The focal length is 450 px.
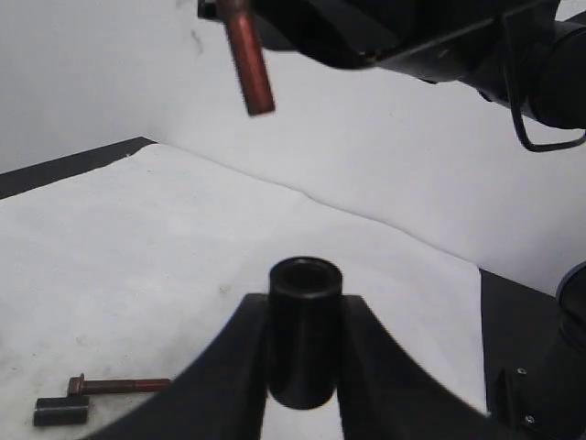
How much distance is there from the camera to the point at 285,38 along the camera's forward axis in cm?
17.7

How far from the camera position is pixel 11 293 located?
0.42 metres

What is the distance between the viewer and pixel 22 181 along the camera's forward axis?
605 millimetres

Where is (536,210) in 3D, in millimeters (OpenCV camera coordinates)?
(348, 14, 655)

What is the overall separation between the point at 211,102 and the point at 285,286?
0.70 m

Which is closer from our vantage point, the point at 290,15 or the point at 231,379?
the point at 231,379

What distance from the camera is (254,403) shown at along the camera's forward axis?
91 millimetres

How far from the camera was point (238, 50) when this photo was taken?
121 mm

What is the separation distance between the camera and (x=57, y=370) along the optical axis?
0.36m

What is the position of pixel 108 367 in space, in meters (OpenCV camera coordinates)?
(-0.151, 0.136, 0.373)

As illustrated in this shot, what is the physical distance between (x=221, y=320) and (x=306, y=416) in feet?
0.42

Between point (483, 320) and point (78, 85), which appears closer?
point (483, 320)

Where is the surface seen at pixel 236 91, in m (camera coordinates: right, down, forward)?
(-0.093, -0.179, 0.741)

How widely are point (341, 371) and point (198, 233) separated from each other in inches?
20.13

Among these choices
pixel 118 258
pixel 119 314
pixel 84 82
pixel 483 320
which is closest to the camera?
pixel 119 314

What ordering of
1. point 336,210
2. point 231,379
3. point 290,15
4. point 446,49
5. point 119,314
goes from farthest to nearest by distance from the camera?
point 336,210 → point 119,314 → point 446,49 → point 290,15 → point 231,379

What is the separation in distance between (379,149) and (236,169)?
0.26 m

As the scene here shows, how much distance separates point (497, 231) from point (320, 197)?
0.913 ft

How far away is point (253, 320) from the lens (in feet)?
0.33

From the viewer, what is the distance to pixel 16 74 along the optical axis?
2.949 feet

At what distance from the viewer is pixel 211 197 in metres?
0.70

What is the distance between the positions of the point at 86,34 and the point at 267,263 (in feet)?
1.79

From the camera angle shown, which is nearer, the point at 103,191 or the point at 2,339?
the point at 2,339
